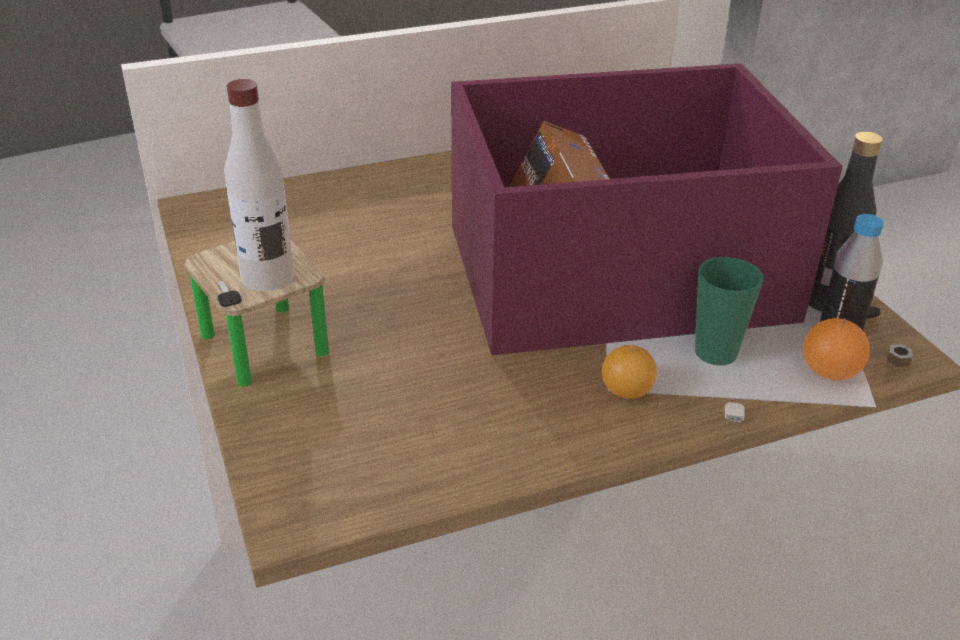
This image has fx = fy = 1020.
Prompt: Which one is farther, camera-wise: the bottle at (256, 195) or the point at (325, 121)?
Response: The point at (325, 121).

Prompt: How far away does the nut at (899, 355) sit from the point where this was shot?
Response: 121 centimetres.

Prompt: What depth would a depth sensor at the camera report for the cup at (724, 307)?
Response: 116 centimetres.

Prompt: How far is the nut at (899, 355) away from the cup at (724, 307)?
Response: 24 centimetres.

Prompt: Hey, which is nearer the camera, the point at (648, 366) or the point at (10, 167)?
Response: The point at (648, 366).

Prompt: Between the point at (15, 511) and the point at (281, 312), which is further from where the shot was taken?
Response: The point at (15, 511).

